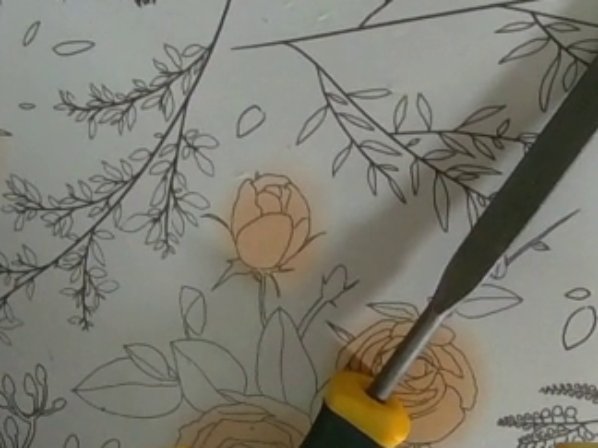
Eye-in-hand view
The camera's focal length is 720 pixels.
If you stretched a string from the desk located at <48, 135> straight to point <165, 30>, how long would it be?

3.4 cm

Say the depth of the desk located at <48, 135>.

15.0 cm

distance camera point <54, 142>

15.0 cm

